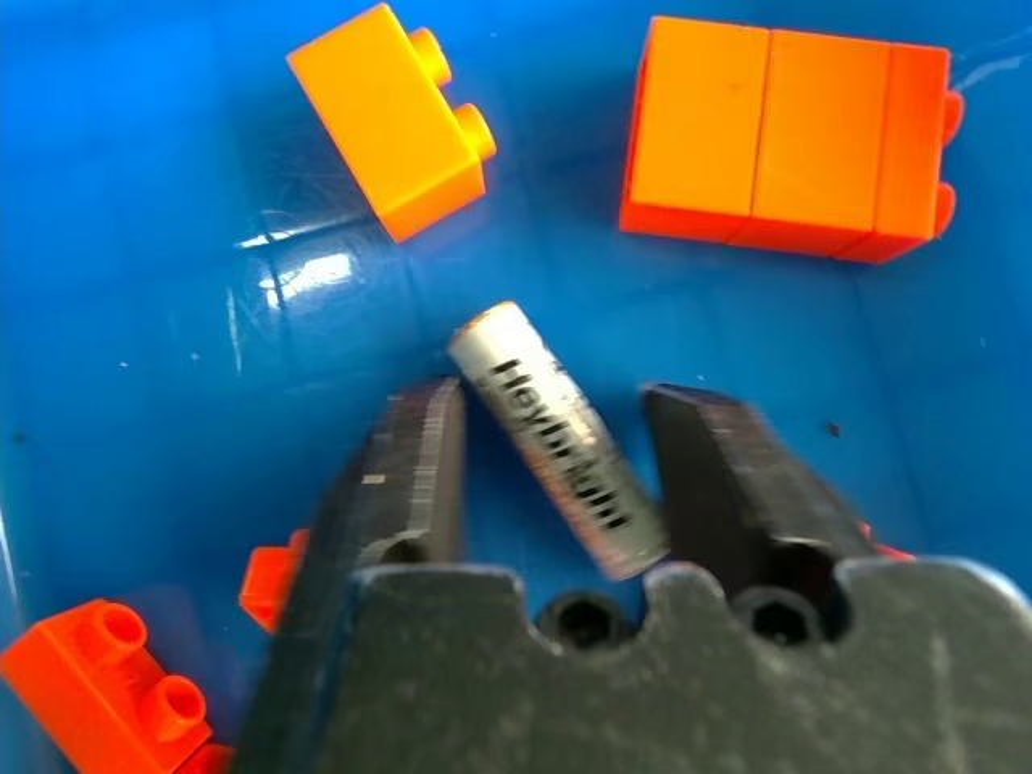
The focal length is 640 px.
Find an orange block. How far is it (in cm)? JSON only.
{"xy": [371, 76], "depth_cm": 9.4}
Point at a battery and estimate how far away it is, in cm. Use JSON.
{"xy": [565, 442], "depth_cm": 9.8}
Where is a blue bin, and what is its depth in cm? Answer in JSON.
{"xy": [213, 323], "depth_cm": 11.1}
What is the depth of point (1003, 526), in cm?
10.2
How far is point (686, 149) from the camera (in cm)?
9.3
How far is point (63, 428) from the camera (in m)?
0.11
